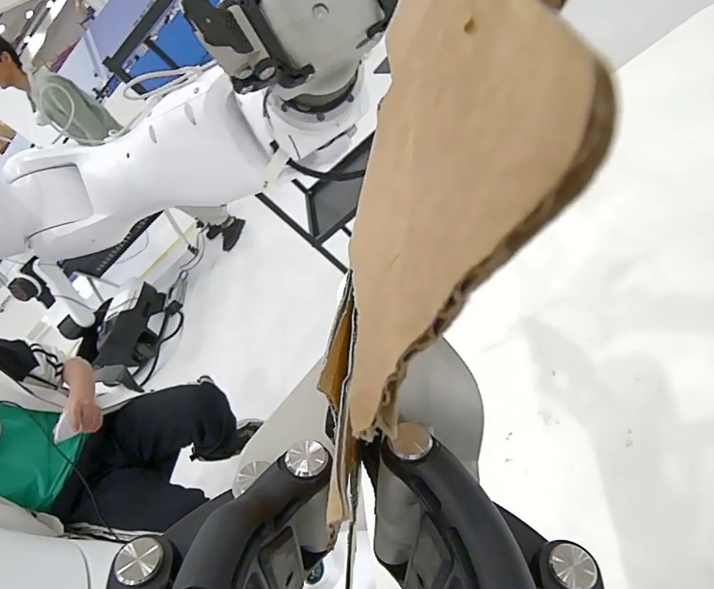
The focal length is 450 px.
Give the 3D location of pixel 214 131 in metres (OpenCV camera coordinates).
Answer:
(-0.114, -0.125, 0.360)

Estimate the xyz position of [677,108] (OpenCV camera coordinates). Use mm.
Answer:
(321, -189, 437)

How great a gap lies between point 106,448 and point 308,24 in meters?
1.210

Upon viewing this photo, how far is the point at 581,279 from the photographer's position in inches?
16.31

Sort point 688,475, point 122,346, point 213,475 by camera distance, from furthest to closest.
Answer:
point 122,346 → point 213,475 → point 688,475

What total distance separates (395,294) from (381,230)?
0.038 feet

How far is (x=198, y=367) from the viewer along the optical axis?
2645 mm

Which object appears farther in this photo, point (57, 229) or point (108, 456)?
point (108, 456)

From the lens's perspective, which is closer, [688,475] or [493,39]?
[493,39]

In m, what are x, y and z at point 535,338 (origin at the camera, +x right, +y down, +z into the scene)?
(0.163, 0.042, 0.416)

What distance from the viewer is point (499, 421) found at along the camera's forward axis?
39.4 cm

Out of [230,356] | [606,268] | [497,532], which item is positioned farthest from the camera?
[230,356]

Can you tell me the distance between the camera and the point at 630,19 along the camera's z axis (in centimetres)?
170.1

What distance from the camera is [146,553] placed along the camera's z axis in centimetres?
7.1

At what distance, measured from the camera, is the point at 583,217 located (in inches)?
17.74

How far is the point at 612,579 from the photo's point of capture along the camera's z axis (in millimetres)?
270

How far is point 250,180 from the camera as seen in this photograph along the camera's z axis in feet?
1.262

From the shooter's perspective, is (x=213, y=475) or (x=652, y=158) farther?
(x=213, y=475)

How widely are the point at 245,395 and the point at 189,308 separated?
145.1 cm

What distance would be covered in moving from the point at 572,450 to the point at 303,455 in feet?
1.047

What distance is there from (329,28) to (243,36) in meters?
0.049

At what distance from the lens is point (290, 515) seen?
78mm

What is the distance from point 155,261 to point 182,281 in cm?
57.0
